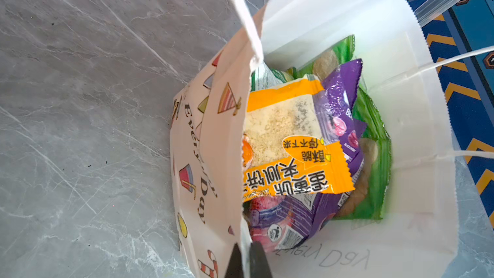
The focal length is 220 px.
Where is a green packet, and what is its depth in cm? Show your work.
Position in the image: (374, 141)
Opposite edges: (360, 218), (376, 109)
Size in pixels = √((376 - 360)² + (218 - 109)²) = 110 px
Physical size ≈ 9.9 cm
Distance from the camera = focal length · physical size / size in pixels = 220 · 9.9 / 110 = 19.8 cm
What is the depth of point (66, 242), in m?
0.270
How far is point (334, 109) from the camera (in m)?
0.161
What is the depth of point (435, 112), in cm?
18.1
